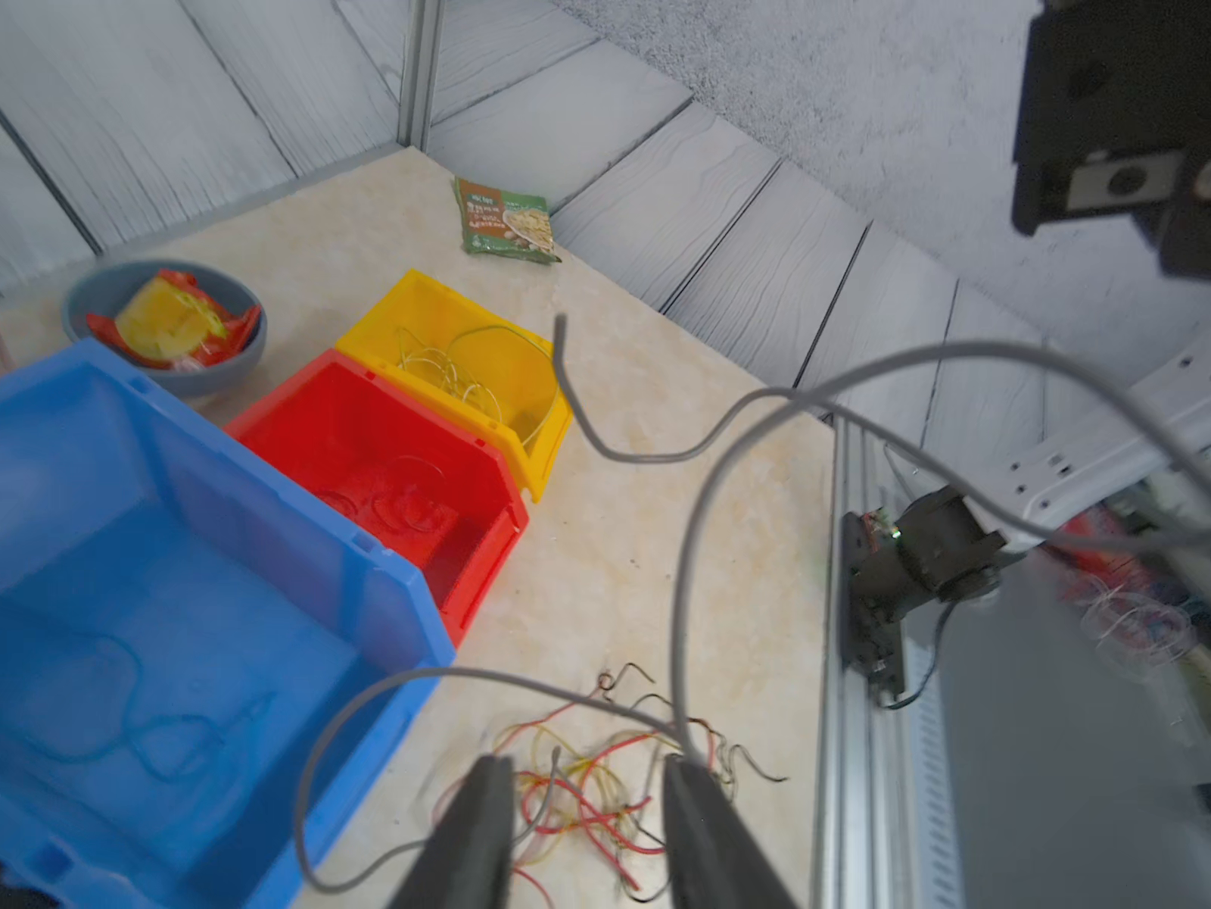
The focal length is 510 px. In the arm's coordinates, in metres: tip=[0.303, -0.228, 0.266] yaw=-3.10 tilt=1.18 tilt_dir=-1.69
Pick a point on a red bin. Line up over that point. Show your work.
Red bin: at (407, 475)
Going straight down, the gripper lands at: (413, 870)
Offset right in the picture ≈ -0.049 m
Offset up in the picture ≈ 0.232 m
Picture right, in the arm's axes = (cos(yaw), sin(yaw)) = (cos(-3.10), sin(-3.10)) = (-0.999, -0.042)
Picture up, in the arm's axes = (-sin(yaw), cos(yaw)) = (0.042, -0.999)
Move = offset right · picture right + offset up · picture up = -0.049 · (-0.999, -0.042) + 0.232 · (0.042, -0.999) = (0.059, -0.230) m
Goal = tip + move = (0.303, -0.228) + (0.059, -0.230) = (0.362, -0.458) m
Distance to move = √(0.059² + (-0.230)²) = 0.237 m
Lined up to begin with (within 0.02 m)? 0.237 ≥ 0.02, so no
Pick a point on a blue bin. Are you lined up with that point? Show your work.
Blue bin: at (114, 620)
Going straight down, the gripper lands at: (413, 870)
Offset right in the picture ≈ -0.185 m
Offset up in the picture ≈ 0.104 m
Picture right, in the arm's axes = (cos(yaw), sin(yaw)) = (cos(-3.10), sin(-3.10)) = (-0.999, -0.042)
Picture up, in the arm's axes = (-sin(yaw), cos(yaw)) = (0.042, -0.999)
Move = offset right · picture right + offset up · picture up = -0.185 · (-0.999, -0.042) + 0.104 · (0.042, -0.999) = (0.189, -0.096) m
Goal = tip + move = (0.303, -0.228) + (0.189, -0.096) = (0.492, -0.324) m
Distance to move = √(0.189² + (-0.096)²) = 0.212 m
Lined up (within 0.02 m)? 0.212 ≥ 0.02, so no
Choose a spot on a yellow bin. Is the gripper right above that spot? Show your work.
Yellow bin: at (473, 364)
Going straight down, the gripper lands at: (413, 870)
Offset right in the picture ≈ -0.015 m (measured parallel to the ground, though from here the point appears right of the landing spot)
Offset up in the picture ≈ 0.351 m
Picture right, in the arm's axes = (cos(yaw), sin(yaw)) = (cos(-3.10), sin(-3.10)) = (-0.999, -0.042)
Picture up, in the arm's axes = (-sin(yaw), cos(yaw)) = (0.042, -0.999)
Move = offset right · picture right + offset up · picture up = -0.015 · (-0.999, -0.042) + 0.351 · (0.042, -0.999) = (0.030, -0.350) m
Goal = tip + move = (0.303, -0.228) + (0.030, -0.350) = (0.333, -0.578) m
Distance to move = √(0.030² + (-0.350)²) = 0.351 m
Lined up (within 0.02 m)? 0.351 ≥ 0.02, so no
